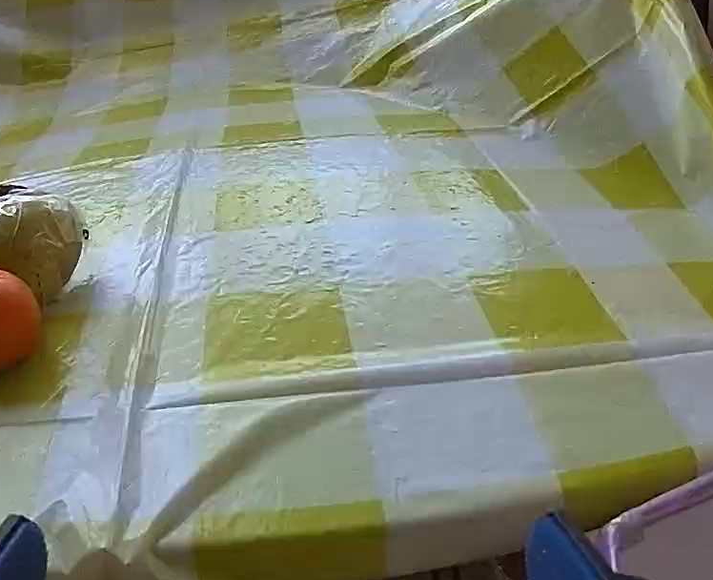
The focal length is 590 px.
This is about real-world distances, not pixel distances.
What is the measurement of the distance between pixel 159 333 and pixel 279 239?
0.272ft

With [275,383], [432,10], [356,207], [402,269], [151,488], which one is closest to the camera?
[151,488]

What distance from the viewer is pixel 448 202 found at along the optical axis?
318 millimetres

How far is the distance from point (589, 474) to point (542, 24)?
34.5cm

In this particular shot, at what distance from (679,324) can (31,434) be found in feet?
0.879

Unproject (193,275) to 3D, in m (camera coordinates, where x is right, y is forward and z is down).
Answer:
(-0.074, 0.263, -0.008)

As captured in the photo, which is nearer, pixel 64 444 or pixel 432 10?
pixel 64 444

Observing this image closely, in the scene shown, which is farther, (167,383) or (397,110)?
(397,110)

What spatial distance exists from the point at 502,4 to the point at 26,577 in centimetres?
46.7

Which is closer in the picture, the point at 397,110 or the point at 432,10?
the point at 397,110

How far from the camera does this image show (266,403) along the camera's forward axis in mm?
196

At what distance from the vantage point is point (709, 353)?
219 millimetres

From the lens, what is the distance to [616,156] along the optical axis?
1.189 feet

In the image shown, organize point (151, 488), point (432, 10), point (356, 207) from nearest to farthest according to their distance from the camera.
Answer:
point (151, 488)
point (356, 207)
point (432, 10)

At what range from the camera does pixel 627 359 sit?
0.217 metres

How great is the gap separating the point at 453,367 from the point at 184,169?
23.3cm

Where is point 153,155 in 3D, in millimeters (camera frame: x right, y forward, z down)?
(-139, 388, -96)

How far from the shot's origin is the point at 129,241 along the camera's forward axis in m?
0.289

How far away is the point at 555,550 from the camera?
9.5cm

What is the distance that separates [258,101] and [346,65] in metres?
0.096

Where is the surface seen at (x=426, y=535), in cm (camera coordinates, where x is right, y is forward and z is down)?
(2.2, 16.2, 7.1)

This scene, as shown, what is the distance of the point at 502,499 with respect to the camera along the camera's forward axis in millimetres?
167

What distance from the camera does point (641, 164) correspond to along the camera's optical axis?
351 millimetres
